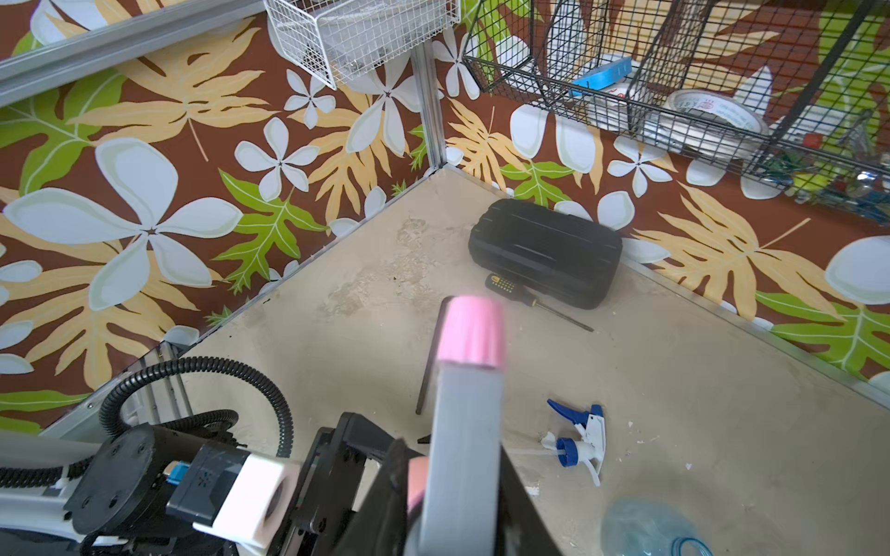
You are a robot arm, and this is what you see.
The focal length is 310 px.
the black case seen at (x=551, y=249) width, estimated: 142 millimetres
